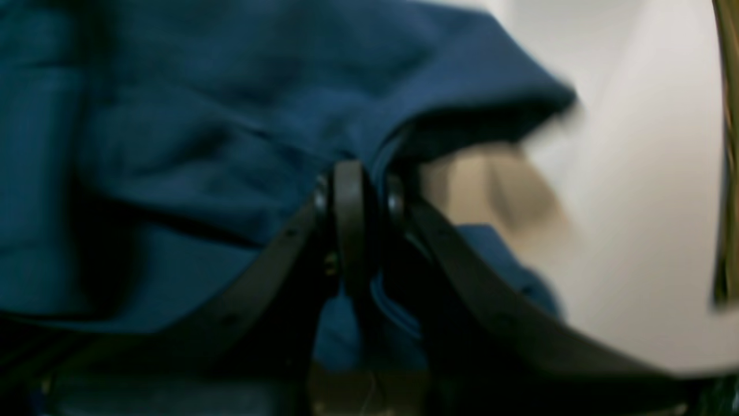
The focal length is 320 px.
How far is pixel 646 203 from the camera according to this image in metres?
0.257

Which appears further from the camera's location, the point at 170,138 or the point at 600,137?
the point at 600,137

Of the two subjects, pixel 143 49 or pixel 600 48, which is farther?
pixel 600 48

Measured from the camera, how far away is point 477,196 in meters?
0.221

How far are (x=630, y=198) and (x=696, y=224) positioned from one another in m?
0.080

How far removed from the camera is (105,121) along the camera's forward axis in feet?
0.523

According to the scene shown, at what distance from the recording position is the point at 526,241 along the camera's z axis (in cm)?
23.1

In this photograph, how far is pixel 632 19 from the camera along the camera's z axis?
24.5cm

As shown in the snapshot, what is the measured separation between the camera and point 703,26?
26.3cm

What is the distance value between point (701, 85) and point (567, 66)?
14.1cm

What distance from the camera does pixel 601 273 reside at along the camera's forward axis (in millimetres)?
248

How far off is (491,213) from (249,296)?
19.5 centimetres

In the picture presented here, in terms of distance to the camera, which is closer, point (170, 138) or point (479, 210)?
point (170, 138)

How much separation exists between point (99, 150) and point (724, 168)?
18.45 inches

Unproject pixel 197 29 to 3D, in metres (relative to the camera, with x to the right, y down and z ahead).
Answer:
(-0.090, -0.093, 0.164)

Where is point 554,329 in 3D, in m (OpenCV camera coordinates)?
(0.032, 0.021, 0.055)

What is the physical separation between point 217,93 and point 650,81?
1.058ft

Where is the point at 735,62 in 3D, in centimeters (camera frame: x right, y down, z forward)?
(32.1, -12.8, 27.0)

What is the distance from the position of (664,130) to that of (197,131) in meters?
0.347

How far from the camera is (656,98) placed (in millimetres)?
255

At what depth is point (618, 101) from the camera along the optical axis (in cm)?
24.6
